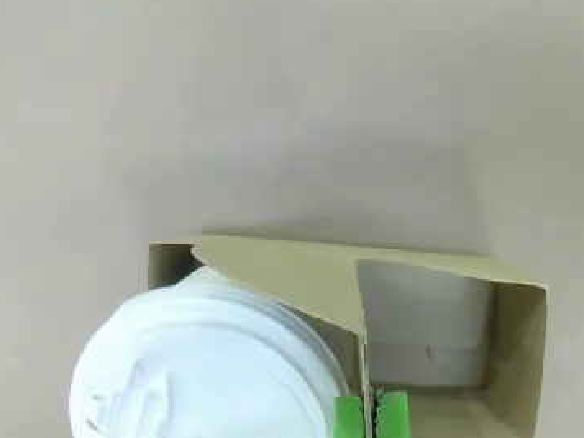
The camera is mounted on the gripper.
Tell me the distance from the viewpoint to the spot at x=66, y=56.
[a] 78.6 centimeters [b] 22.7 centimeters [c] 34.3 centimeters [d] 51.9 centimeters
[c]
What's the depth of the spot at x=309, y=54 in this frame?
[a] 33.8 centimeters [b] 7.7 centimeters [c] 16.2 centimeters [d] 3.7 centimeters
[a]
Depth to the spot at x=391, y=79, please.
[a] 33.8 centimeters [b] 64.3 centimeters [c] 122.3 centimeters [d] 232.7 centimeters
[a]
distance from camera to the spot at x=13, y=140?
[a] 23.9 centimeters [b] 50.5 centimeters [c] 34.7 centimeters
[c]
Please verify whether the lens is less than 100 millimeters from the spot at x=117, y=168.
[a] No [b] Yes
[a]
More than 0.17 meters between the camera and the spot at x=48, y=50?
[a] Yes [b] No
[a]
